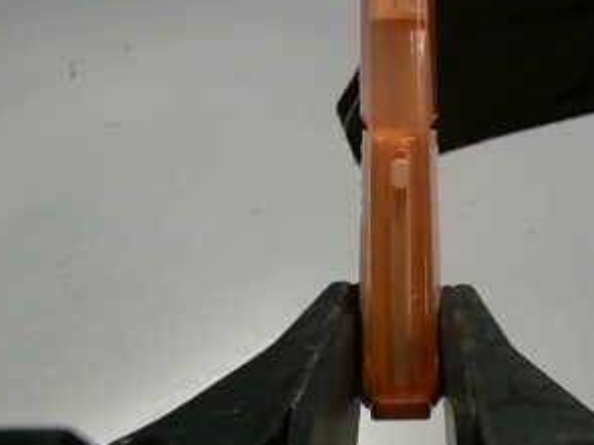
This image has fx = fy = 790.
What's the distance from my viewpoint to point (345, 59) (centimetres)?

around 58.4 centimeters

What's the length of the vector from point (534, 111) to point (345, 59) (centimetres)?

around 44.1 centimeters

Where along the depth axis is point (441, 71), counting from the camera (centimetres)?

around 15.7 centimeters

